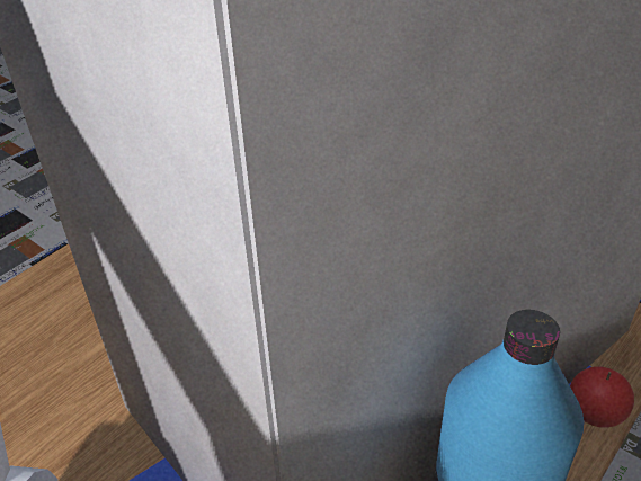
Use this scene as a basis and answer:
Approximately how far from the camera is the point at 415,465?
22.41 inches

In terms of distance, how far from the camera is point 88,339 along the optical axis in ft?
2.72

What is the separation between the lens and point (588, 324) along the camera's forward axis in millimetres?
702

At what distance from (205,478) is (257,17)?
45.5 cm

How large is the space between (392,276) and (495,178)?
91 mm

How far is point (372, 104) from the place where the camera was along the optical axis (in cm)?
31.2

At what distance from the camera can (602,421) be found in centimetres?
69.1

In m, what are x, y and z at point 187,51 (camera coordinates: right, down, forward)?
(-0.052, -0.074, 0.265)

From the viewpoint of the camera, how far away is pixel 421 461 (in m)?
0.57

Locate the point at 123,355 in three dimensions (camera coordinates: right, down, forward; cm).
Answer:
(-18.5, 10.7, 63.0)

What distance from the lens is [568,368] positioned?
0.73 meters

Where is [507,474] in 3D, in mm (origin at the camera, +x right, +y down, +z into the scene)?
(117, 147, 433)

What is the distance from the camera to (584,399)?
2.277 feet

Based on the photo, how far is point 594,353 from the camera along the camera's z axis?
76.8 cm
